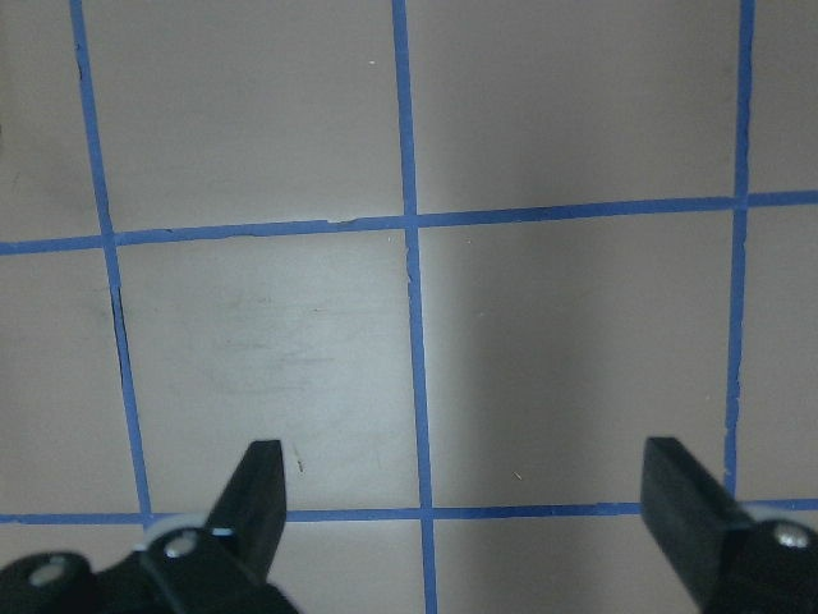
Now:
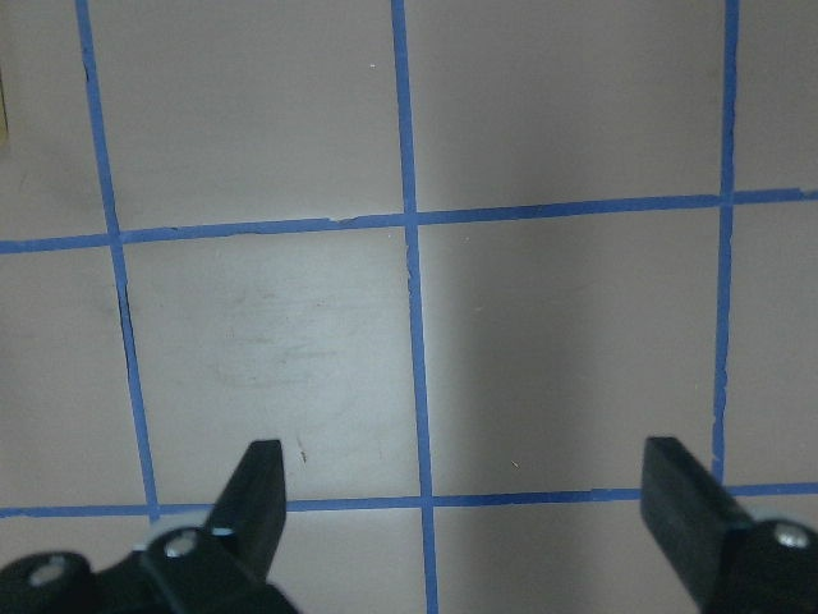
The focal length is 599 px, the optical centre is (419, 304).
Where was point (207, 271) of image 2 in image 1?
[202, 274]
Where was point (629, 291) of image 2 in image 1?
[638, 297]
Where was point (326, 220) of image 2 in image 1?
[324, 222]
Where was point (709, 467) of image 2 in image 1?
[720, 480]
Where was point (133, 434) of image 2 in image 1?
[126, 440]
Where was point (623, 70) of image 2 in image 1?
[632, 68]
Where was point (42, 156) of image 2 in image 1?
[35, 156]
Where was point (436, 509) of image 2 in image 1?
[436, 522]
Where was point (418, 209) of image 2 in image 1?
[419, 211]
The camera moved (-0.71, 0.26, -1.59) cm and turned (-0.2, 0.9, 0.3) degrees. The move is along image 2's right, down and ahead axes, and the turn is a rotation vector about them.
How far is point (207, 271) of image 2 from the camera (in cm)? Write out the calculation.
Match in image 1: (202, 274)
Lens distortion: small
With the camera's turn undone = (202, 274) rotated by (0.2, -0.9, -0.3) degrees = (191, 273)
Shift in x = 191 - 207 = -16 px
Pixels from centre = 191 - 419 = -228 px
Depth = (focal length × move right - pixels from centre × move ahead) / shift = (599 × (-0.71) - (-228) × (-1.59)) / (-16) = (-425.29 - 362.52) / (-16) = -787.81 / (-16) = 49.2 cm
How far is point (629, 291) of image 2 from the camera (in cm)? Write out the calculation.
Match in image 1: (638, 297)
Lens distortion: small
With the camera's turn undone = (638, 297) rotated by (0.2, -0.9, -0.3) degrees = (627, 294)
Shift in y = 294 - 291 = 3 px, too small to triangulate
Depth ≈ 46.7 cm
